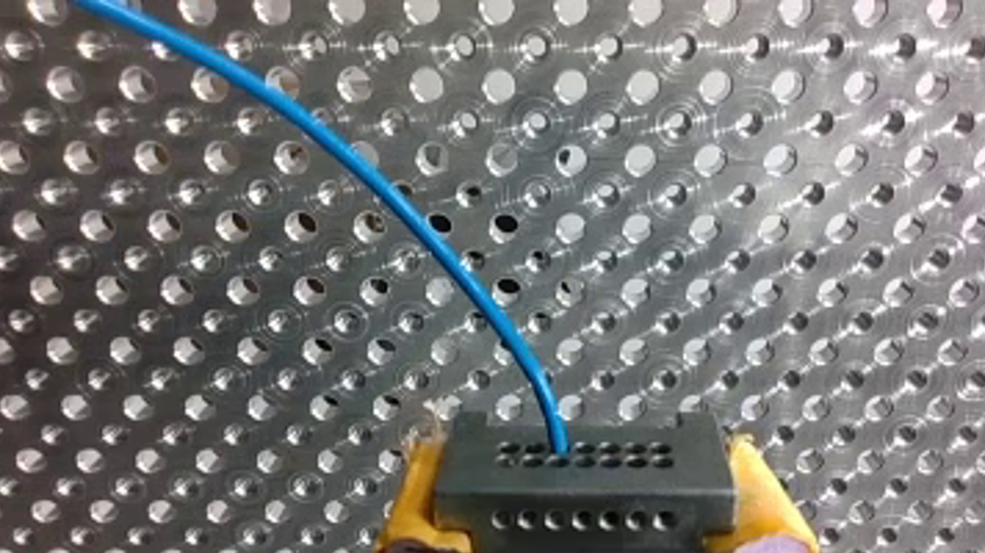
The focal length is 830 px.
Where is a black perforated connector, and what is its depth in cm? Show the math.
Location: (634, 493)
Opposite edges: (438, 482), (731, 482)
Apparent size = 731 - 438 = 293 px
Real size ≈ 3.9 cm
Depth = focal length × real size / apparent size = 830 × 3.9 / 293 = 11.0 cm
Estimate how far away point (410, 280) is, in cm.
25.4
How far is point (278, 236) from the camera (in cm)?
24.8
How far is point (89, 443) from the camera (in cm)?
27.7
